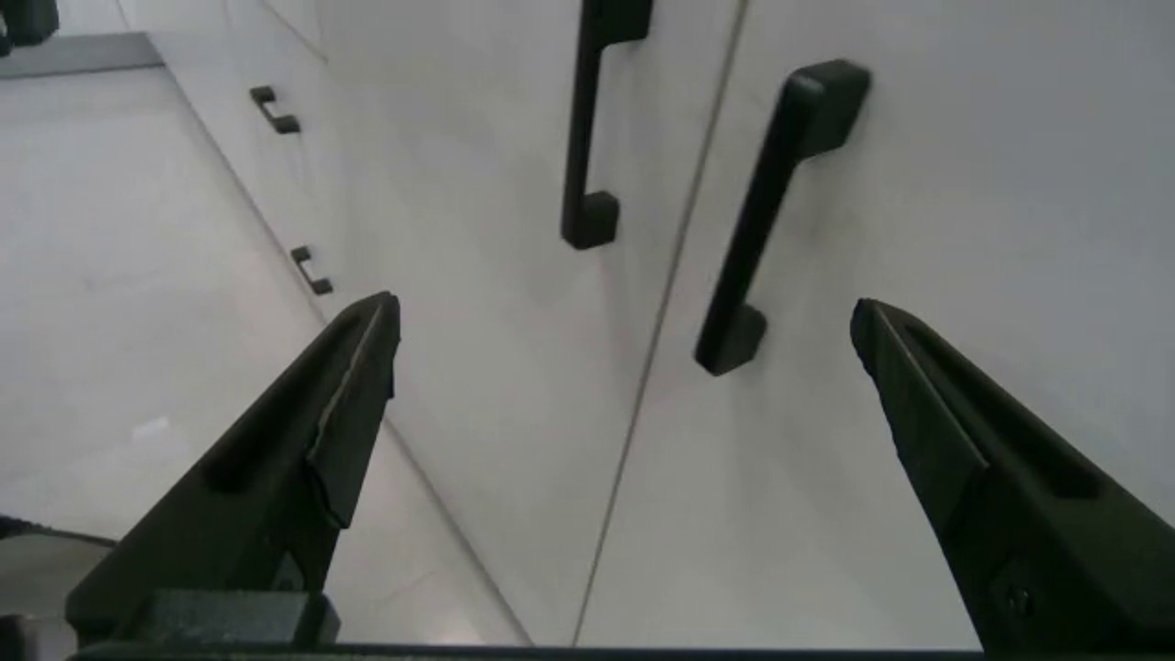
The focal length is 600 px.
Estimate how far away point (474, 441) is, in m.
0.462
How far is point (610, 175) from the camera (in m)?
0.233
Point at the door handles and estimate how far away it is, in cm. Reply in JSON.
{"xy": [772, 210], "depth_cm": 15.4}
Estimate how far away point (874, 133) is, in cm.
14.6
